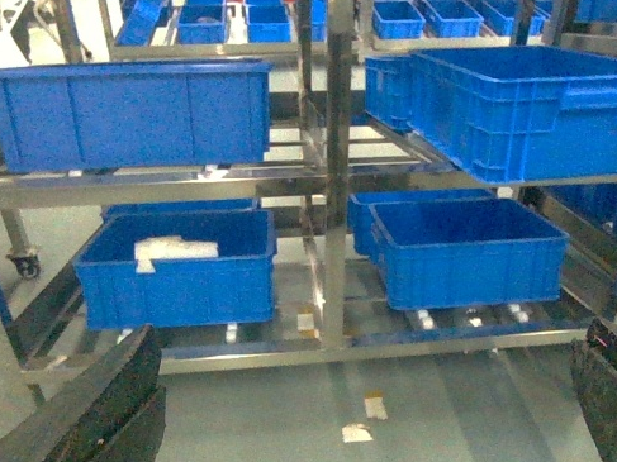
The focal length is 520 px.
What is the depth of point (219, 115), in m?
0.886
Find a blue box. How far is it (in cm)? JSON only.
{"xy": [224, 289], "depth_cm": 113.0}
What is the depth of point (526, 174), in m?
0.812
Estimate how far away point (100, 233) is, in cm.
125.0
